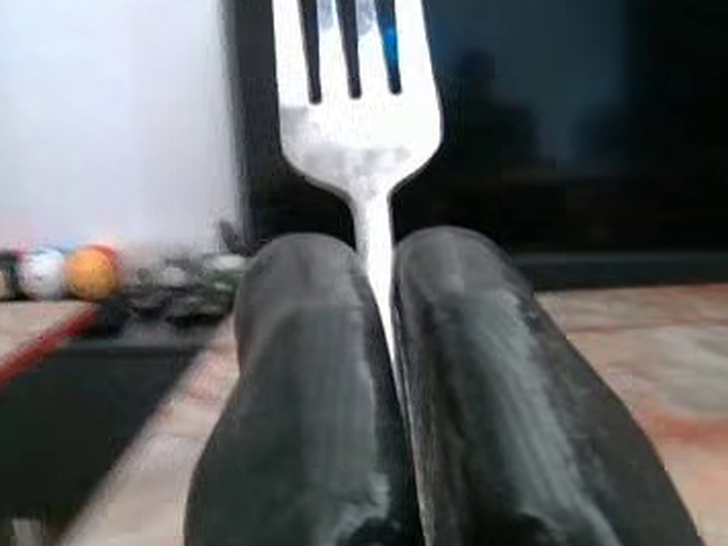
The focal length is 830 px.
**Question:** The point at (356, 135) is how far from the camera?
**Answer:** around 119mm

**Question:** Distance of the point at (375, 86) from the lens?
**Answer:** around 119mm

**Question:** Check whether the distance from the camera to the point at (724, 469) exceeds 880mm. Answer yes or no.
**Answer:** no

**Question:** Say which is nearer to the lens: the point at (309, 258) or the point at (168, 455).
**Answer:** the point at (309, 258)

